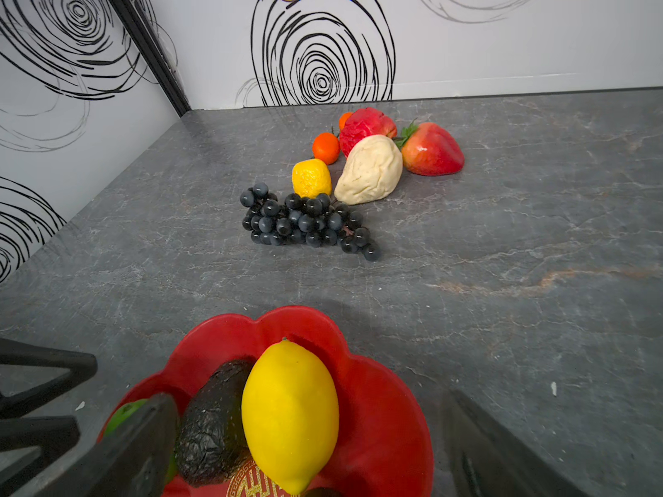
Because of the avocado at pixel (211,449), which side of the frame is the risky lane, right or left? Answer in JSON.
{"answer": "left"}
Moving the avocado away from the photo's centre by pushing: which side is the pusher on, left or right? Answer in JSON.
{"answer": "right"}
